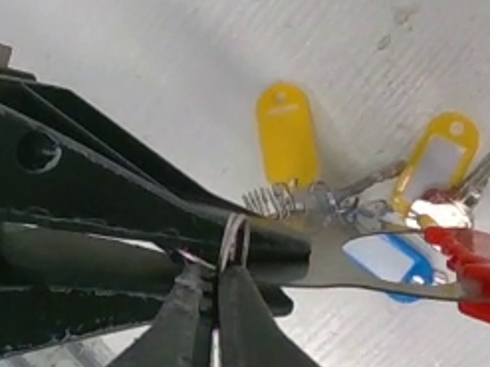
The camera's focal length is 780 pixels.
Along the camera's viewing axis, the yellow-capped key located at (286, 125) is 33.0 cm out.
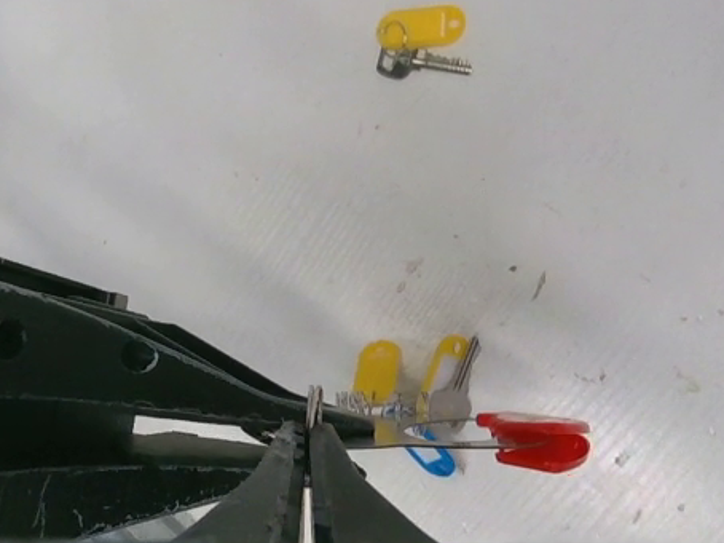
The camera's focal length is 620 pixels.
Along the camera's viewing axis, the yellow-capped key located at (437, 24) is 33.8 cm out.
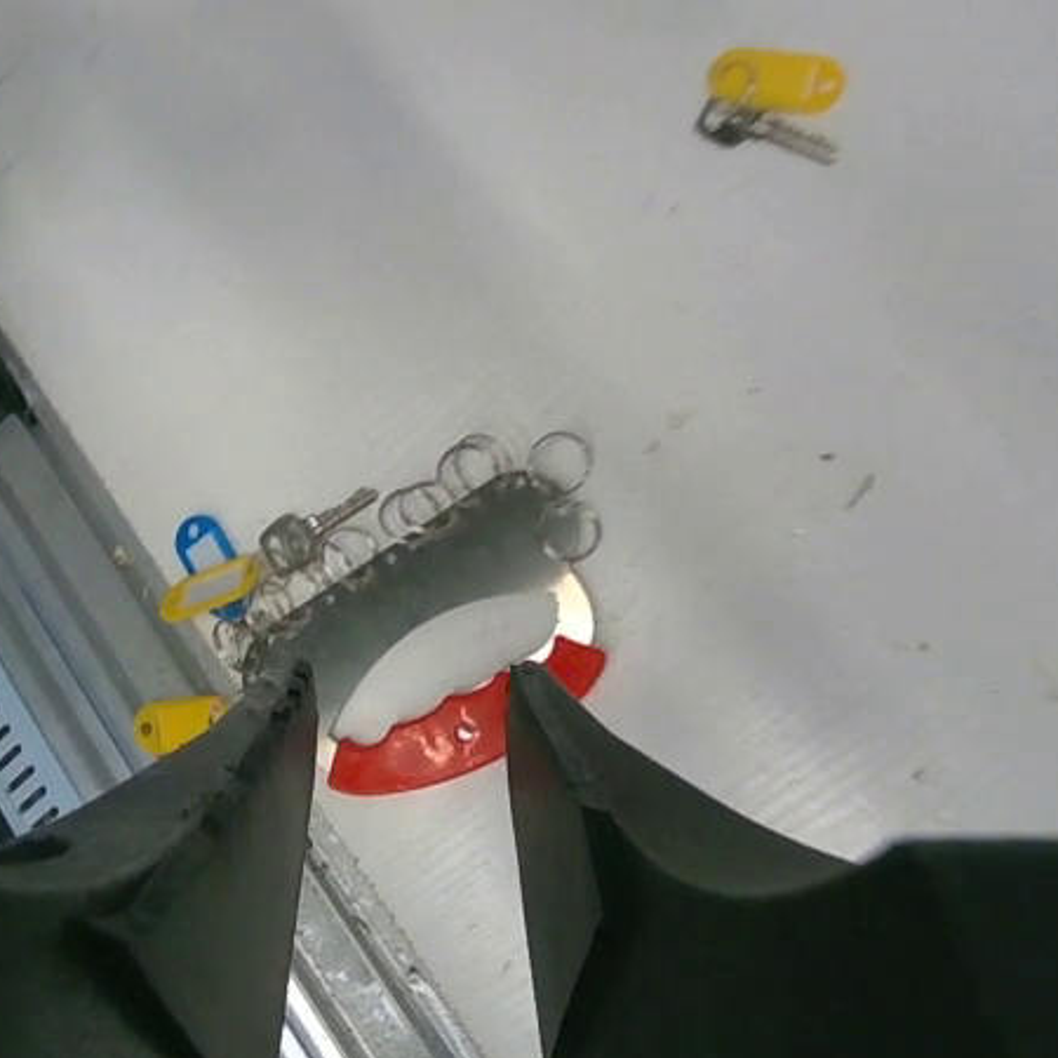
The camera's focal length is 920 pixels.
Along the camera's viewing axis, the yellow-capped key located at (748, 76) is 33.7 cm out.
